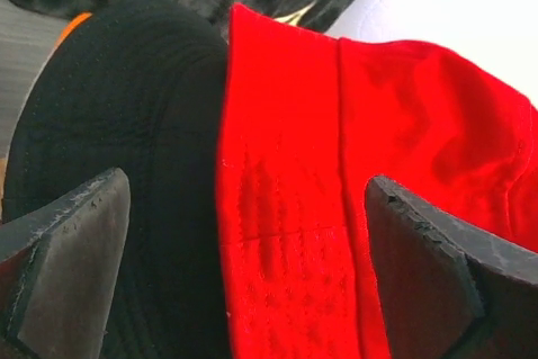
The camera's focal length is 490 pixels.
With the red hat located at <349, 110> as the goal, is the required motion of the black hat located at <134, 124> to the left or to the right in the image?
Answer: right
Assess: does a 2 centimeters forward motion of the gripper leave the fingertips short of the red hat located at <349, 110>? Yes or no?
Answer: yes
